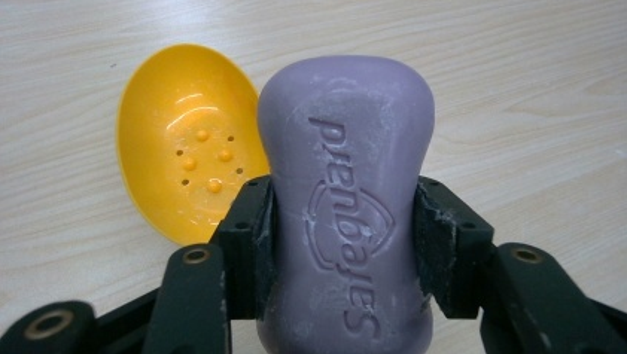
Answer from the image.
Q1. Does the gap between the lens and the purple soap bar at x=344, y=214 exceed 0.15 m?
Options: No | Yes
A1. No

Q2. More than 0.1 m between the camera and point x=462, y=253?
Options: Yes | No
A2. No

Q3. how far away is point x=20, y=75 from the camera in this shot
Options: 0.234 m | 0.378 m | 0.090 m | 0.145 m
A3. 0.234 m

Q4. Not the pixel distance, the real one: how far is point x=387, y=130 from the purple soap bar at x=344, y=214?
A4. 0.023 m

